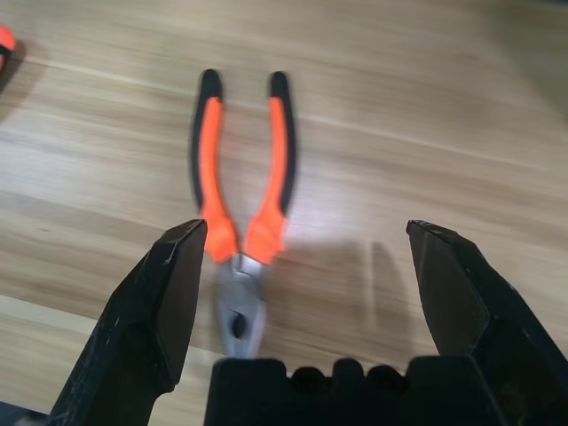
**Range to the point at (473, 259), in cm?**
The camera is 10 centimetres from the point at (473, 259).

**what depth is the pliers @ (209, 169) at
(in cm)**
Maybe 19 centimetres.

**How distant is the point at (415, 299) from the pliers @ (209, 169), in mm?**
Best guess: 127 millimetres.

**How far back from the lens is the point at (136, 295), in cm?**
8 centimetres or so.

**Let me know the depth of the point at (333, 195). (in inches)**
Estimated at 7 inches.

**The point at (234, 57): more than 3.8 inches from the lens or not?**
yes

